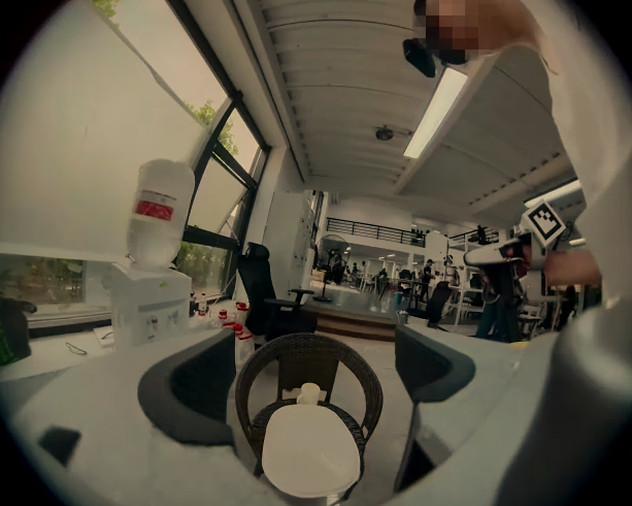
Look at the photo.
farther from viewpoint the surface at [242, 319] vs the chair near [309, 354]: surface at [242, 319]
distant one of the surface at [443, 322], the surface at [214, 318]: surface at [443, 322]
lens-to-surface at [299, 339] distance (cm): 66.8
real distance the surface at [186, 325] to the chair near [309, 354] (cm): 63.1
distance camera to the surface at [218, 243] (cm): 147.5
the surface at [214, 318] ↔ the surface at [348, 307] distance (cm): 275.5
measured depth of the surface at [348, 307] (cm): 327.0
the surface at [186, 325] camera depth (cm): 60.1
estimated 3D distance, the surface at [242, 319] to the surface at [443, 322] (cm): 393.3
